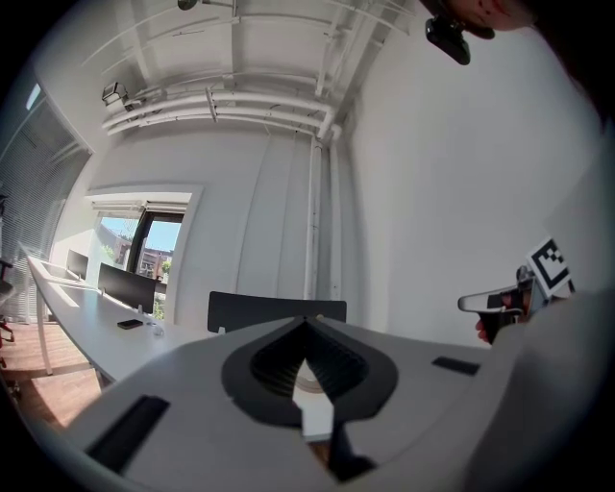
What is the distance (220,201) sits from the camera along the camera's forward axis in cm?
112.3

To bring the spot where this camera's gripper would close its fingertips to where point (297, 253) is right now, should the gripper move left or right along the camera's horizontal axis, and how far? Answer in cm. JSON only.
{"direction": "left", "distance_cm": 8.6}

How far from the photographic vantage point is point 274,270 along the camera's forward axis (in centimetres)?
107.4

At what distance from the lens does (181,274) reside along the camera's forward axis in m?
0.898

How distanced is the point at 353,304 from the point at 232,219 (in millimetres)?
1226

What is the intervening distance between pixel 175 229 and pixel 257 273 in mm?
1065

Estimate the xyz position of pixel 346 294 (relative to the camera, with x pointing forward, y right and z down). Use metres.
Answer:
(1.143, 0.324, 0.405)

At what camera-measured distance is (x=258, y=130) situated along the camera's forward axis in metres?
1.435

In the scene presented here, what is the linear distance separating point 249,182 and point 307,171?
58.2 centimetres

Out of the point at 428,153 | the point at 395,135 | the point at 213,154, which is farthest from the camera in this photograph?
the point at 213,154

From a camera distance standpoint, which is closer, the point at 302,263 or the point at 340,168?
the point at 302,263

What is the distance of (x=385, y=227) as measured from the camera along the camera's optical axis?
96.9 cm

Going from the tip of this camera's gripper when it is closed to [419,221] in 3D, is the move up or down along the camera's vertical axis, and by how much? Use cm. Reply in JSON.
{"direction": "up", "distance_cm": 19.0}

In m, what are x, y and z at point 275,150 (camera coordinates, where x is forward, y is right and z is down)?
(1.387, -0.346, -1.037)

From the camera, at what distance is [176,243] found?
0.923m

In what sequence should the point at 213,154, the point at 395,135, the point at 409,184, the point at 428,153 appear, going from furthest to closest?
the point at 213,154 > the point at 395,135 > the point at 409,184 > the point at 428,153

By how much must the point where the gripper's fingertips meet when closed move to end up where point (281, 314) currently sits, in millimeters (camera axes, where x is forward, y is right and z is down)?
(641, -153, 330)

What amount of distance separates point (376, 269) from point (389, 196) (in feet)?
1.803

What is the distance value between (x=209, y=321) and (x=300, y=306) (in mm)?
544

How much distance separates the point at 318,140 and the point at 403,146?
1012mm

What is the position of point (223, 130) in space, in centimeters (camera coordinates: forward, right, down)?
(134.6, -102.5, -141.8)

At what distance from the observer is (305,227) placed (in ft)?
3.992

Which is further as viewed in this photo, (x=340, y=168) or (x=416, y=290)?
(x=340, y=168)

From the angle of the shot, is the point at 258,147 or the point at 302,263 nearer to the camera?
the point at 302,263

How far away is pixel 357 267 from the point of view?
48.45 inches

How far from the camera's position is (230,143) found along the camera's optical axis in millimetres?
1306

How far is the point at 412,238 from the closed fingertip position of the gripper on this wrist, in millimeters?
870
